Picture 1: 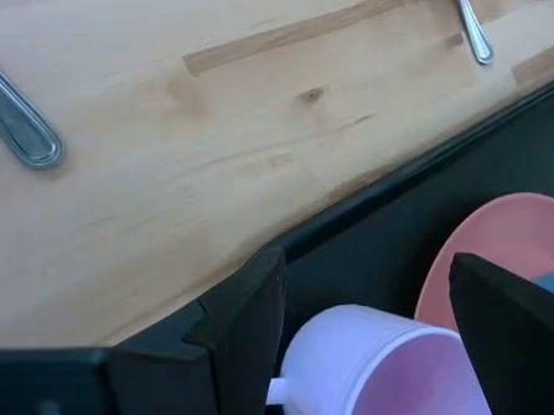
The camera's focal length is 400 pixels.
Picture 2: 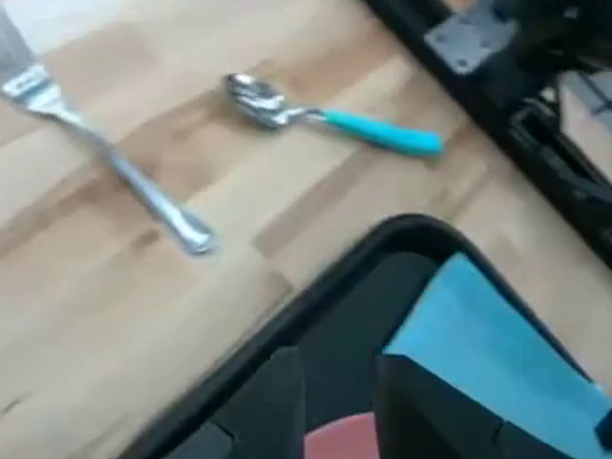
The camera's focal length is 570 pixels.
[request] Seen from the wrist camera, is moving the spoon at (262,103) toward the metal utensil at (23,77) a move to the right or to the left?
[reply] Left.
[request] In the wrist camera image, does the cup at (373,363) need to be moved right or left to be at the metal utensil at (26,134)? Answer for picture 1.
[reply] Left.
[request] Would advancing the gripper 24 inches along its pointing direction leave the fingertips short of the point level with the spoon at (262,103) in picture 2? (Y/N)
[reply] N.
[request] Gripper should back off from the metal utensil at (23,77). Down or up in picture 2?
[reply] Down.
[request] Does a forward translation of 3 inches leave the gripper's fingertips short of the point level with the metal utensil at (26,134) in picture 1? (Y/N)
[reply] Y.
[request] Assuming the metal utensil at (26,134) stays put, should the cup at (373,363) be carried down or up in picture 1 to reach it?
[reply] Up.
